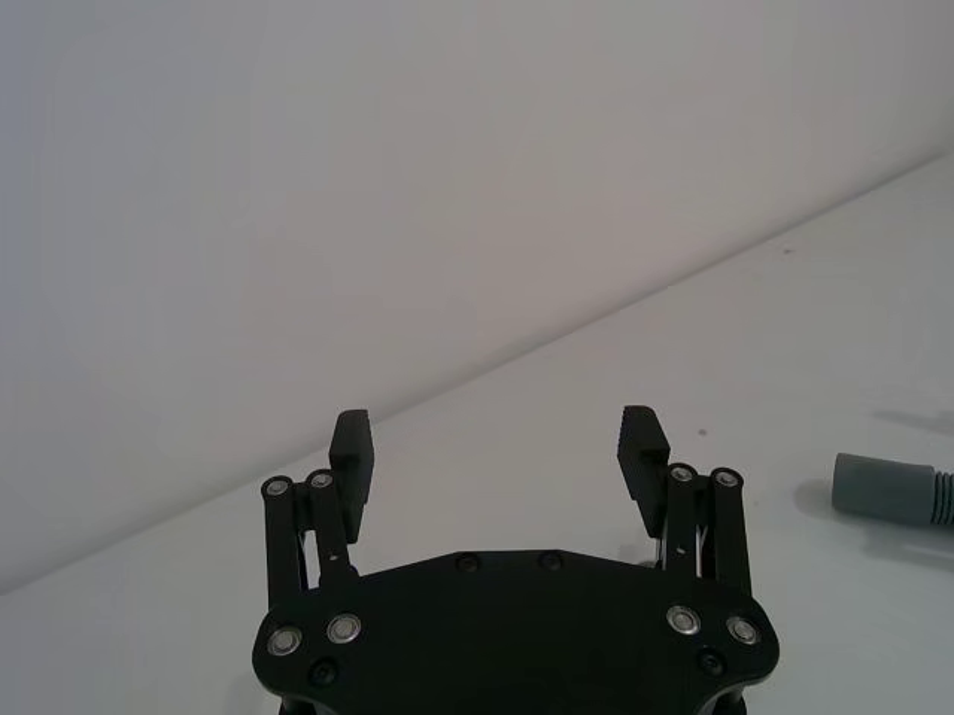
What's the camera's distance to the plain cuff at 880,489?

Roughly 28cm.

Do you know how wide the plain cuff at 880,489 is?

That'd be about 3cm.

